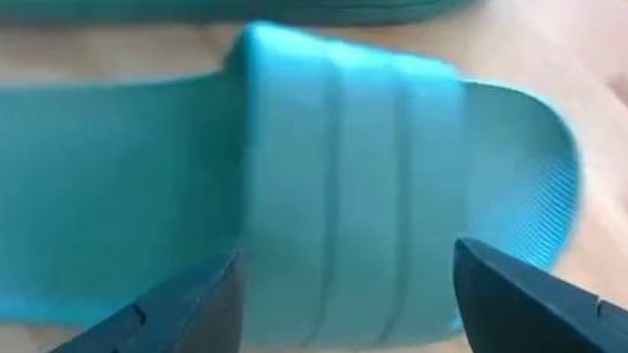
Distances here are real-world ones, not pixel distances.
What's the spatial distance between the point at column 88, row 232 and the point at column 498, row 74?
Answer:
17.5 cm.
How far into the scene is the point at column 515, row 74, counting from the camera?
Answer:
21.6 cm.
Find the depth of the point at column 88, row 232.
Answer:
17.3 cm.
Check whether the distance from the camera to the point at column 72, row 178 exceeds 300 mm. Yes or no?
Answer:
No.
